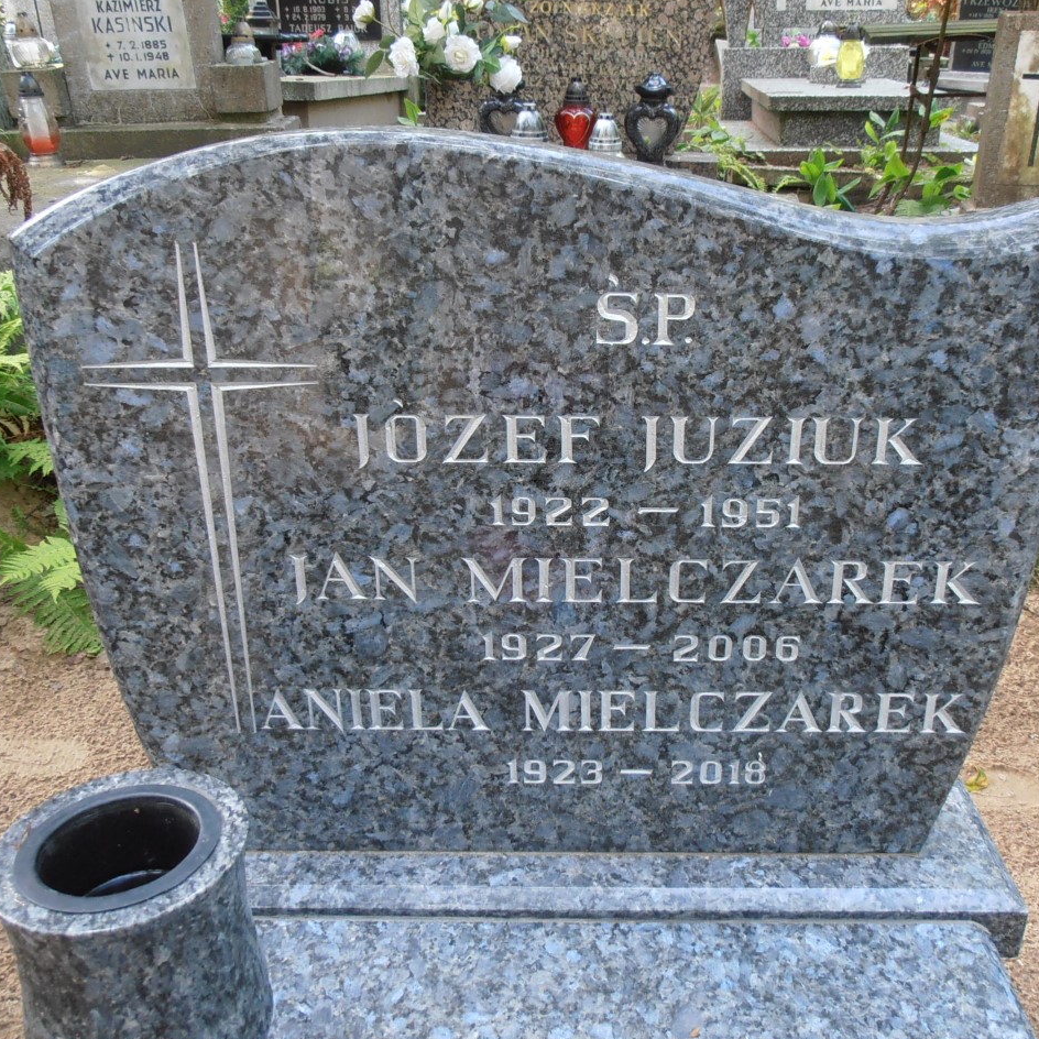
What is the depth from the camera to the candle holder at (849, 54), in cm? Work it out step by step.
Opposite edges: (854, 25), (849, 83)
Physical span parallel to the image plane: about 25.5 cm
Apparent span = sqrt((854 - 849)^2 + (83 - 25)^2) = 58 px
Focal length: about 1100 px
Depth = focal length * physical span / apparent span = 1100 * 25.5 / 58 = 483.6 cm
